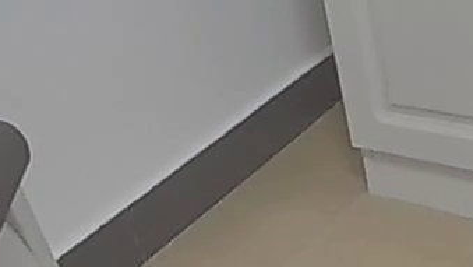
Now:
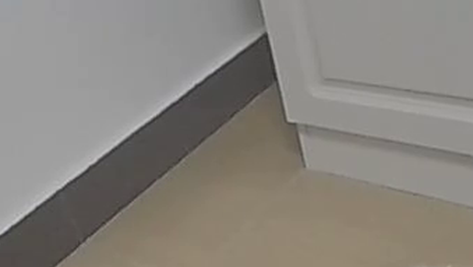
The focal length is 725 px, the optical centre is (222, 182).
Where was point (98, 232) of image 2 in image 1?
[161, 252]
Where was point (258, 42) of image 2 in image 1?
[324, 65]
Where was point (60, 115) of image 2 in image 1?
[127, 136]
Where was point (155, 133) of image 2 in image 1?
[219, 155]
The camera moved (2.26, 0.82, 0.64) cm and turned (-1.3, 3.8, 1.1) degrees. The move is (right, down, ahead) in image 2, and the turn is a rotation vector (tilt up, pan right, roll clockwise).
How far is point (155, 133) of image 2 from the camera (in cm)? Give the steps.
In image 1: (219, 155)
Lens distortion: small
With the camera's turn undone = (219, 155) rotated by (1.3, -3.8, -1.1) degrees = (170, 139)
Disparity in x = 170 - 155 = 15 px
Pixels from centre = 170 - 222 = -52 px
Depth = (focal length × move right - pixels from centre × move ahead) / disparity = (725 × 2.26 - (-52) × 0.64) / 15 = (1638.5 - (-33.28)) / 15 = 1671.78 / 15 = 111.5 cm
